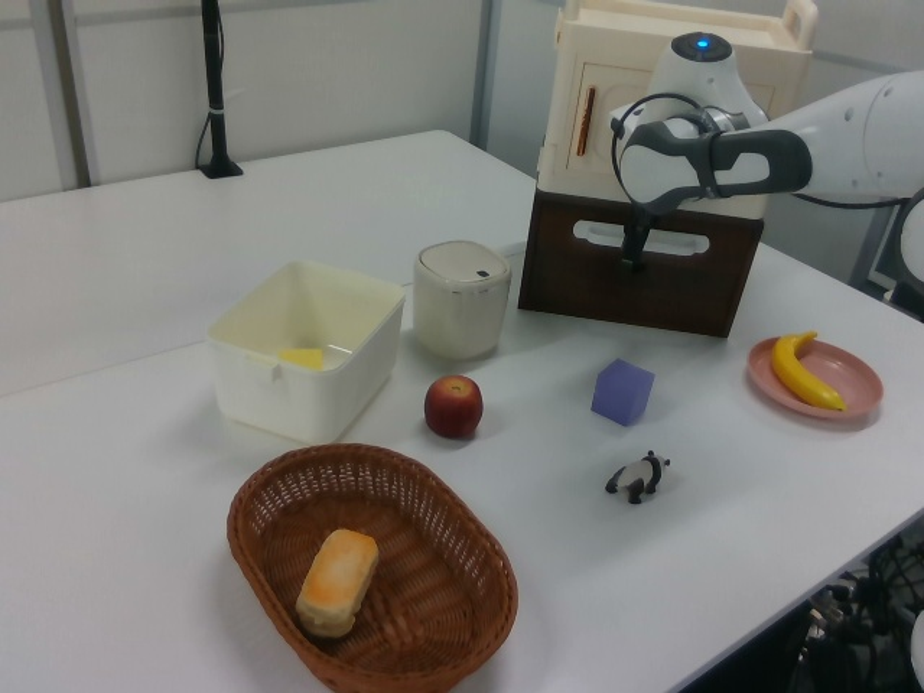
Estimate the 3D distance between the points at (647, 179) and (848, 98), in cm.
23.0
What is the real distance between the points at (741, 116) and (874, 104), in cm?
22.7
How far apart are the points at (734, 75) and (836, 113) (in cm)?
22.3
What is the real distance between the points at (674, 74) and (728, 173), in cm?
18.7
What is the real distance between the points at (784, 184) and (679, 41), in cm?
26.9
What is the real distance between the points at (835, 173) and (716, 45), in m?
0.272
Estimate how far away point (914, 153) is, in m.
0.726
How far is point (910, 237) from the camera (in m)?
0.670
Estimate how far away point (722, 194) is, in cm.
89.5
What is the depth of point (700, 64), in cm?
97.8
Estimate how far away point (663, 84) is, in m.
1.019
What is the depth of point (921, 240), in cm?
65.6
